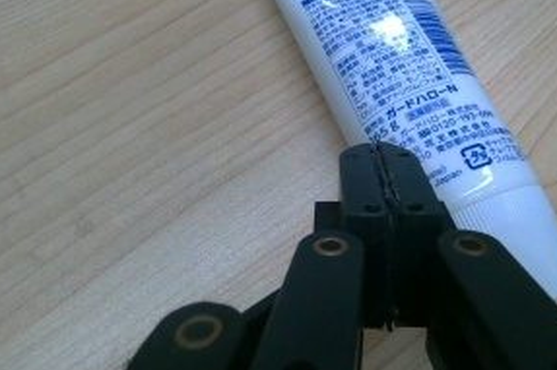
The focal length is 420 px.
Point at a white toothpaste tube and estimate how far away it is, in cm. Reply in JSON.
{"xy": [406, 95], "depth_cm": 11.3}
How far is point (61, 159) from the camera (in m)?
0.13
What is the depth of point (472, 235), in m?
0.07
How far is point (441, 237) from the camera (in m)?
0.07
